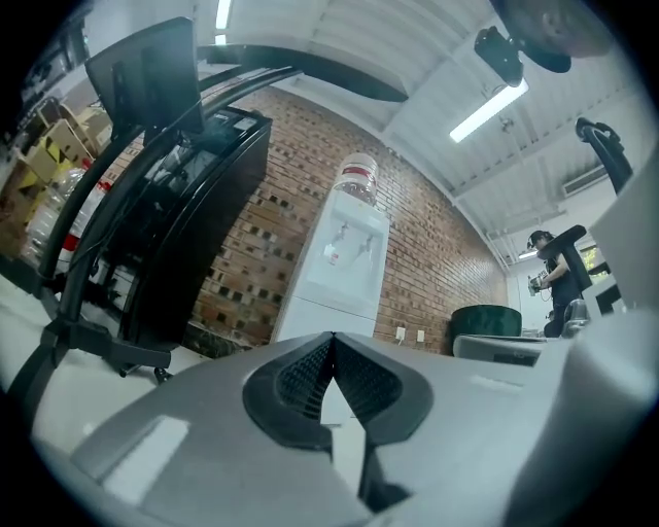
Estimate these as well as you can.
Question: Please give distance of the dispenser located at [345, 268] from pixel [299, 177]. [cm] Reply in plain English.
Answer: About 79.0 cm apart.

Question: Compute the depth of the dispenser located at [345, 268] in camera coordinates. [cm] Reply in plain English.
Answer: Somewhere near 53.8 cm.

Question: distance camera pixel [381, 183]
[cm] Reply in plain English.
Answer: Depth: 132.2 cm.

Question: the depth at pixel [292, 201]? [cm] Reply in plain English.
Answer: 92.0 cm.

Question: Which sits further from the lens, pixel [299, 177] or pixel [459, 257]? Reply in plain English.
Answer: Looks like pixel [459, 257].

